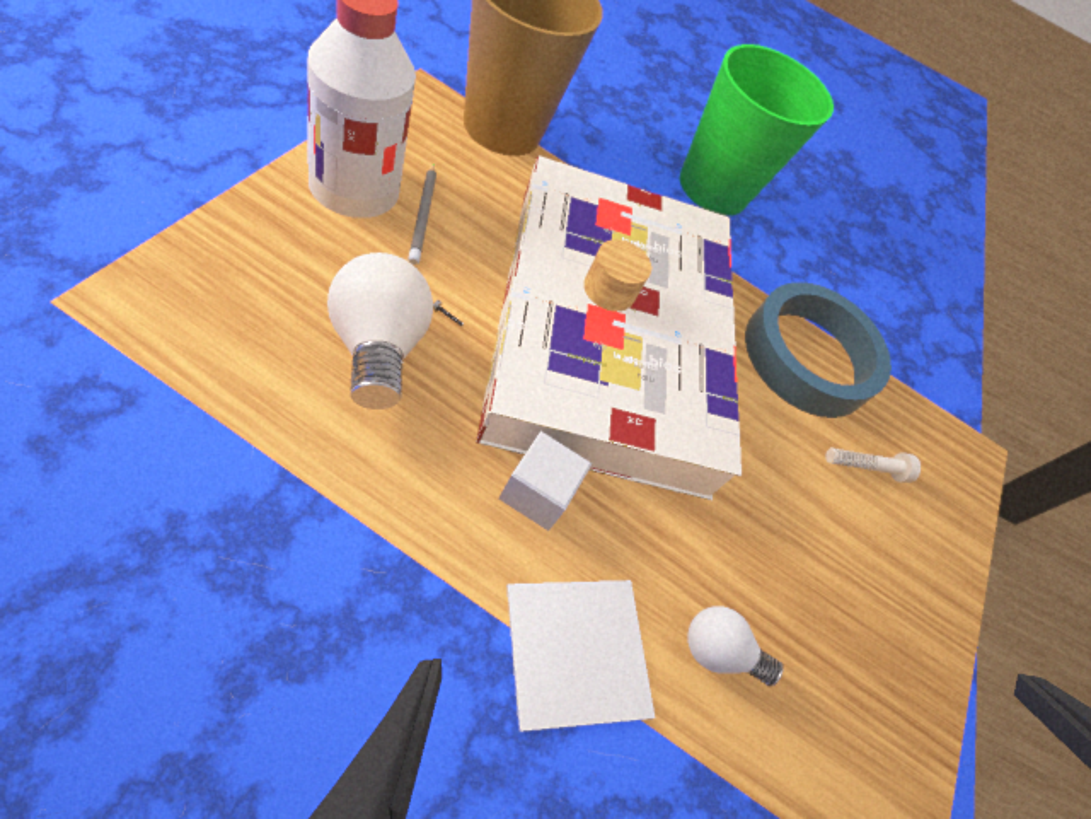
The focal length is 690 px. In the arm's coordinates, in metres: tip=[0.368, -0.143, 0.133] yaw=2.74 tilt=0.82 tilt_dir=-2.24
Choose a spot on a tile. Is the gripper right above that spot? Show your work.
Tile: pixel (577, 654)
Where the gripper would land if it went straight down: (485, 768)
Gap right in the picture: about 0.041 m
Gap up in the picture: about 0.051 m
Picture right, in the arm's axes = (cos(yaw), sin(yaw)) = (cos(2.74), sin(2.74)) = (-0.920, 0.391)
Picture up, in the arm's axes = (-sin(yaw), cos(yaw)) = (-0.391, -0.920)
Move = gap right * picture right + gap up * picture up = 0.041 * (-0.920, 0.391) + 0.051 * (-0.391, -0.920) = (-0.058, -0.031) m
Goal = tip + move = (0.368, -0.143) + (-0.058, -0.031) = (0.310, -0.174) m
Distance to move = sqrt((-0.058)^2 + (-0.031)^2) = 0.066 m
Lined up (within 0.02 m)? 0.066 >= 0.02, so no
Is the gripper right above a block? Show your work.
Block: pixel (544, 482)
Where the gripper would land if it went straight down: (485, 768)
Gap right in the picture: about 0.014 m
Gap up in the picture: about 0.125 m
Picture right, in the arm's axes = (cos(yaw), sin(yaw)) = (cos(2.74), sin(2.74)) = (-0.920, 0.391)
Picture up, in the arm's axes = (-sin(yaw), cos(yaw)) = (-0.391, -0.920)
Move = gap right * picture right + gap up * picture up = 0.014 * (-0.920, 0.391) + 0.125 * (-0.391, -0.920) = (-0.062, -0.110) m
Goal = tip + move = (0.368, -0.143) + (-0.062, -0.110) = (0.306, -0.253) m
Distance to move = sqrt((-0.062)^2 + (-0.110)^2) = 0.126 m
Lined up (within 0.02 m)? 0.126 >= 0.02, so no
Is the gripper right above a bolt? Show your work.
Bolt: pixel (445, 313)
Where the gripper would land if it went straight down: (485, 768)
Gap right in the picture: about -0.042 m
Gap up in the picture: about 0.242 m
Picture right, in the arm's axes = (cos(yaw), sin(yaw)) = (cos(2.74), sin(2.74)) = (-0.920, 0.391)
Picture up, in the arm's axes = (-sin(yaw), cos(yaw)) = (-0.391, -0.920)
Move = gap right * picture right + gap up * picture up = -0.042 * (-0.920, 0.391) + 0.242 * (-0.391, -0.920) = (-0.056, -0.239) m
Goal = tip + move = (0.368, -0.143) + (-0.056, -0.239) = (0.312, -0.382) m
Distance to move = sqrt((-0.056)^2 + (-0.239)^2) = 0.245 m
Lined up (within 0.02 m)? 0.245 >= 0.02, so no
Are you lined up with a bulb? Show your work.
Bulb: pixel (730, 645)
Where the gripper would land if it went straight down: (485, 768)
Gap right in the picture: about 0.109 m
Gap up in the picture: about 0.055 m
Picture right, in the arm's axes = (cos(yaw), sin(yaw)) = (cos(2.74), sin(2.74)) = (-0.920, 0.391)
Picture up, in the arm's axes = (-sin(yaw), cos(yaw)) = (-0.391, -0.920)
Move = gap right * picture right + gap up * picture up = 0.109 * (-0.920, 0.391) + 0.055 * (-0.391, -0.920) = (-0.122, -0.008) m
Goal = tip + move = (0.368, -0.143) + (-0.122, -0.008) = (0.246, -0.151) m
Distance to move = sqrt((-0.122)^2 + (-0.008)^2) = 0.122 m
Lined up (within 0.02 m)? 0.122 >= 0.02, so no
